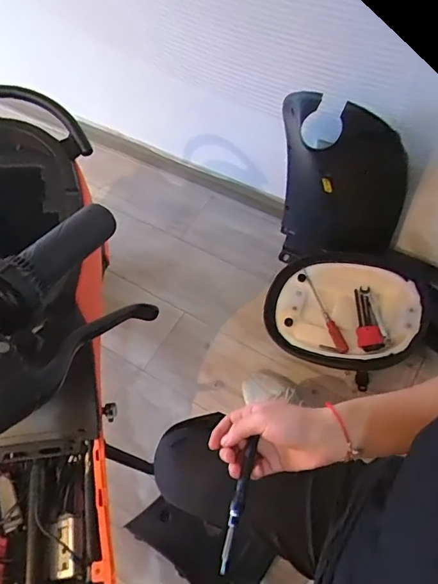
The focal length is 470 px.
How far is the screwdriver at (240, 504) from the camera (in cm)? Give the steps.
Opposite edges: (253, 436), (221, 575)
Actual span across the line of sight ≈ 14.6 cm
Span in the image = √((253 − 221)² + (575 − 436)²) = 143 px
Depth = focal length × actual span ÷ span in the image = 470 × 14.6 ÷ 143 = 48.0 cm
